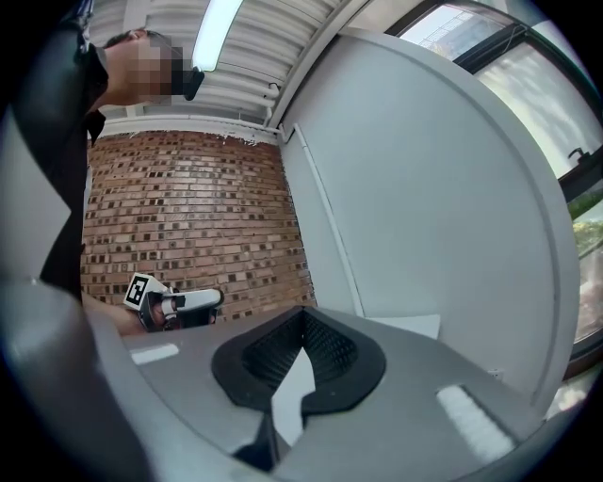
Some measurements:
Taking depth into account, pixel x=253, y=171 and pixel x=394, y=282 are 130 centimeters apart.
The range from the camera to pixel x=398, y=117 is 47 centimeters.
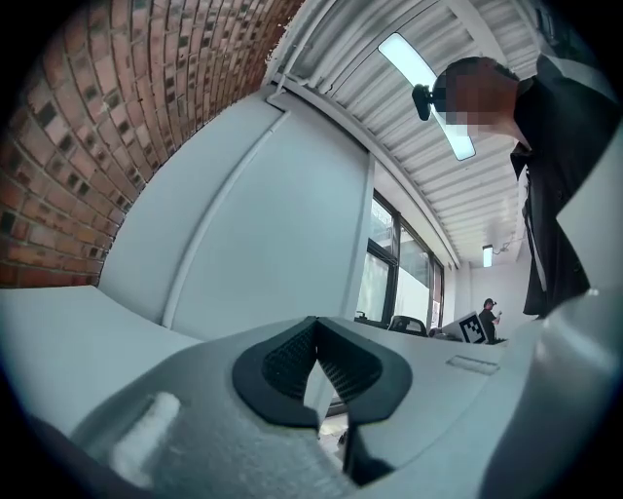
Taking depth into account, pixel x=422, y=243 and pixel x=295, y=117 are 296 centimeters apart.
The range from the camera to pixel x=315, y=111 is 121 centimeters.
